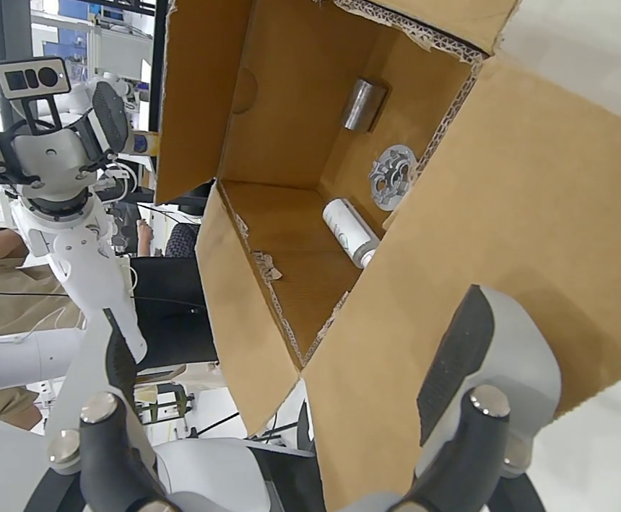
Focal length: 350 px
> The surface at (612, 211) is how far from the camera?
The camera is 10.8 cm from the surface at (612, 211).
> The surface at (148, 261) is how far from the camera?
The camera is 108.6 cm from the surface at (148, 261).
> The surface at (272, 138) is how far from the camera?
The camera is 42.9 cm from the surface at (272, 138).
> The surface at (9, 396) is how far from the camera?
The camera is 80.4 cm from the surface at (9, 396).
